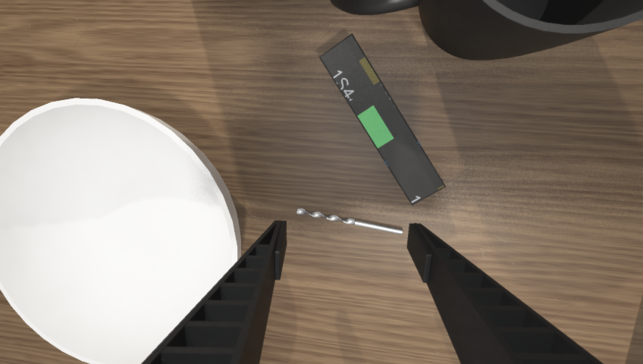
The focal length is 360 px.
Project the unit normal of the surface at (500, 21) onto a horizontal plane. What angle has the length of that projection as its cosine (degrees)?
0°
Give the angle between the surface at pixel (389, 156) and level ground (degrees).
0°
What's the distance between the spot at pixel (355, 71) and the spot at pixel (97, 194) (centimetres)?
19.0 cm
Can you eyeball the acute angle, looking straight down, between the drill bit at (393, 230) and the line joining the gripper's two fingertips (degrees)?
8°
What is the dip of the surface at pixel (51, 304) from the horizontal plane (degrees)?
67°
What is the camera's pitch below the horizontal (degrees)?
75°
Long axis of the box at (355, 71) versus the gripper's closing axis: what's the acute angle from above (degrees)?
55°
